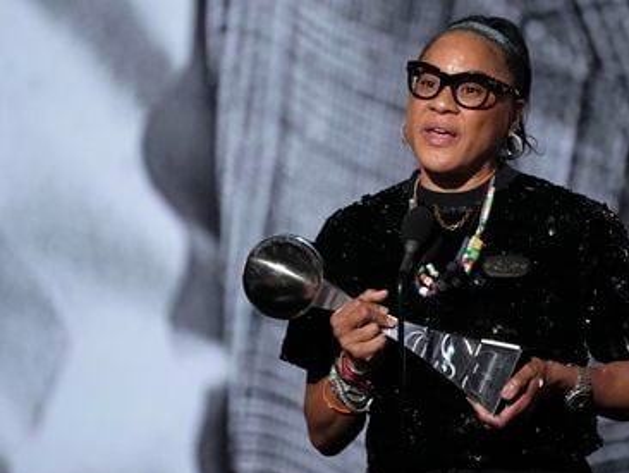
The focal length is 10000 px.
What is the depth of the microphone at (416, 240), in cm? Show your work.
Edges: (426, 206), (400, 273)
Real span across the line of sight ≈ 8.6 cm
Span in the image = √((426 - 400)² + (273 - 206)²) = 72 px
Distance from the camera = focal length × real span / span in the image = 10000 × 8.6 / 72 = 1194.4 cm
